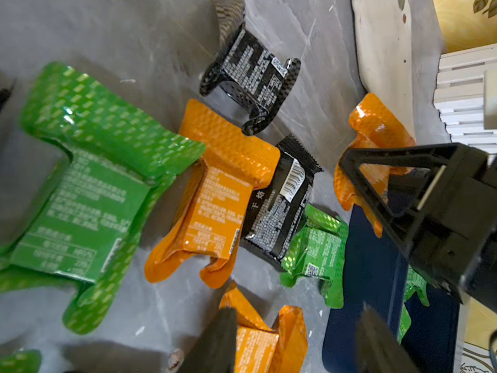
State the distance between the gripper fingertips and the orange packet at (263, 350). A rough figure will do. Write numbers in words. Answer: eleven centimetres
